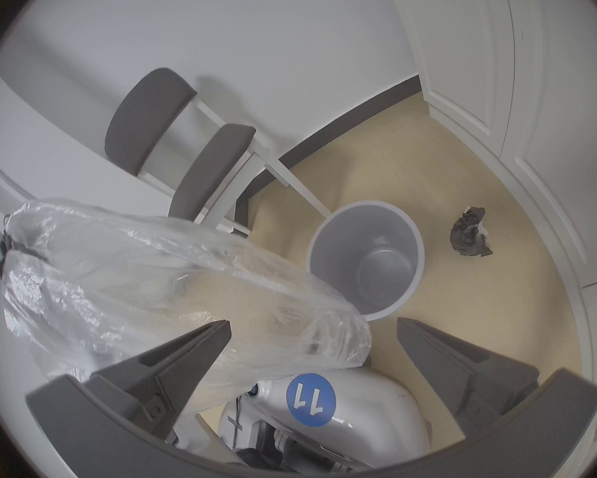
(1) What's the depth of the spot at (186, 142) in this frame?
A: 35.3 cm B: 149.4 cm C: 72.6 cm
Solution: C: 72.6 cm
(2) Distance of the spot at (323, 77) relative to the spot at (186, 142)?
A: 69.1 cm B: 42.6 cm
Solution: A: 69.1 cm
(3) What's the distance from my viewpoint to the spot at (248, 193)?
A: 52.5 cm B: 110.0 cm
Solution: B: 110.0 cm
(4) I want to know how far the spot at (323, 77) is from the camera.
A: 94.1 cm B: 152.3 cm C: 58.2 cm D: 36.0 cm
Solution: C: 58.2 cm
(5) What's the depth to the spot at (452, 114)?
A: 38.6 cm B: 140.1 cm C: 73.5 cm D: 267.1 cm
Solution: A: 38.6 cm
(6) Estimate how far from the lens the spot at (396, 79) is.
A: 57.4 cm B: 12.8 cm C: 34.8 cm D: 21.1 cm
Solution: A: 57.4 cm
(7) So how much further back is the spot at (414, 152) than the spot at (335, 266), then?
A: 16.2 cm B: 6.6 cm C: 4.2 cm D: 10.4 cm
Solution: D: 10.4 cm
